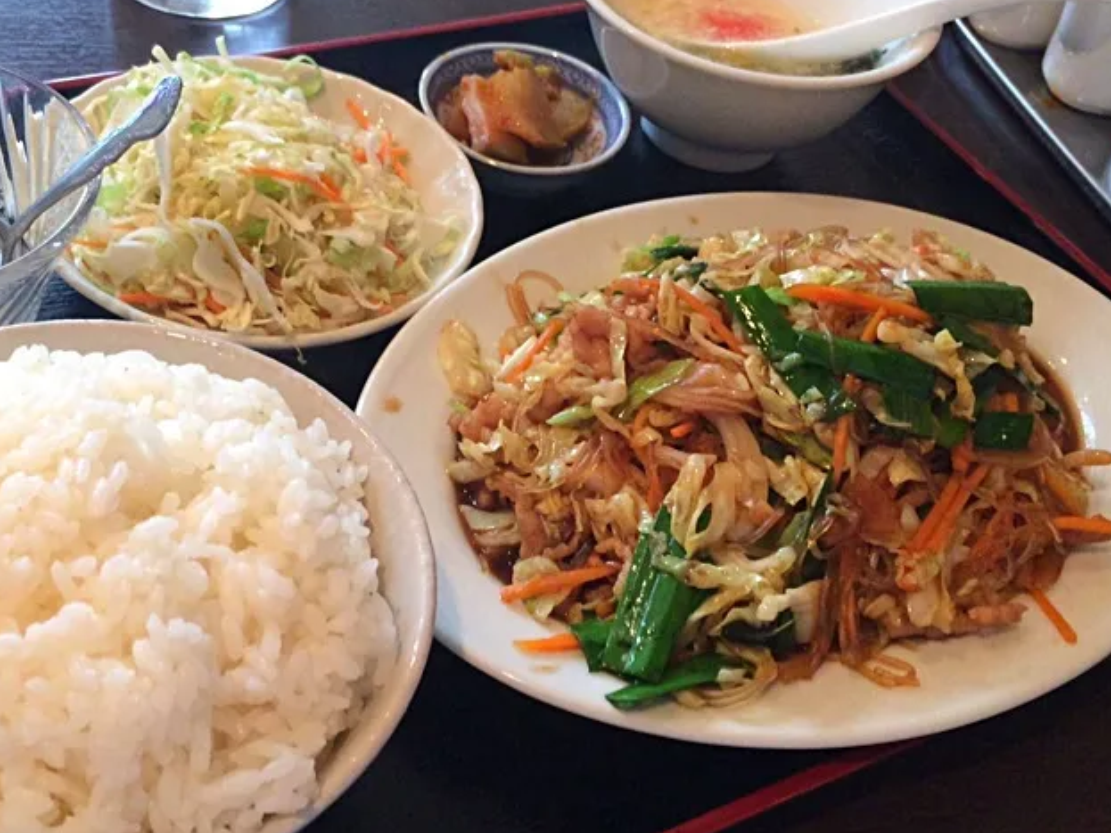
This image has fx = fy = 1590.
Tell me the distance from the viewpoint to the cabbage salad plate located at x=302, y=177. Tell me briefly.
=> Looks like 0.553 m.
The shredded cabbage or the stir-fried pork and vegetables, farther from camera? Tell me briefly.
=> The shredded cabbage is farther.
hey which is further back, pixel x=906, y=448 or pixel x=182, y=179
Tell me briefly.
=> It would be pixel x=182, y=179.
In terms of depth, which comes first from the camera: pixel x=154, y=582 or pixel x=630, y=550? Tell me briefly.
=> It's pixel x=154, y=582.
